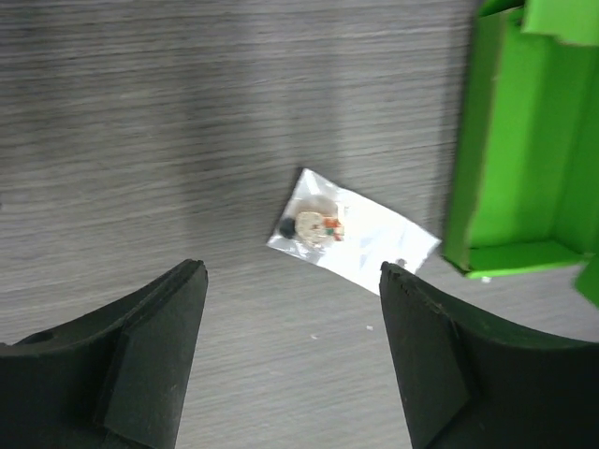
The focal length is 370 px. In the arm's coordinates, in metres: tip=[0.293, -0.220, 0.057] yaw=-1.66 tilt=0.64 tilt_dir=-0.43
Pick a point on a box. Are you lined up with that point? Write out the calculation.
Box: pixel (525, 203)
Going straight down, the gripper lands at: (273, 241)
Gap right in the image ~ 0.150 m
Gap up in the image ~ 0.013 m
Image right, in the arm's axes = (cos(yaw), sin(yaw)) = (cos(-1.66), sin(-1.66)) = (-0.089, -0.996)
Image up, in the arm's axes = (-sin(yaw), cos(yaw)) = (0.996, -0.089)
Move = gap right * image right + gap up * image up = 0.150 * (-0.089, -0.996) + 0.013 * (0.996, -0.089) = (0.000, -0.151) m
Target = tip + move = (0.293, -0.220) + (0.000, -0.151) = (0.293, -0.371) m
Length of the move = sqrt(0.000**2 + (-0.151)**2) = 0.151 m
Lined up (within 0.02 m)? 0.151 >= 0.02, so no
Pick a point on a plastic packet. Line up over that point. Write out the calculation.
Plastic packet: pixel (331, 228)
Going straight down, the gripper lands at: (273, 241)
Gap right in the image ~ 0.031 m
Gap up in the image ~ 0.006 m
Image right, in the arm's axes = (cos(yaw), sin(yaw)) = (cos(-1.66), sin(-1.66)) = (-0.089, -0.996)
Image up, in the arm's axes = (-sin(yaw), cos(yaw)) = (0.996, -0.089)
Move = gap right * image right + gap up * image up = 0.031 * (-0.089, -0.996) + 0.006 * (0.996, -0.089) = (0.003, -0.031) m
Target = tip + move = (0.293, -0.220) + (0.003, -0.031) = (0.296, -0.251) m
Length of the move = sqrt(0.003**2 + (-0.031)**2) = 0.031 m
Lined up already (within 0.02 m)? 0.031 >= 0.02, so no
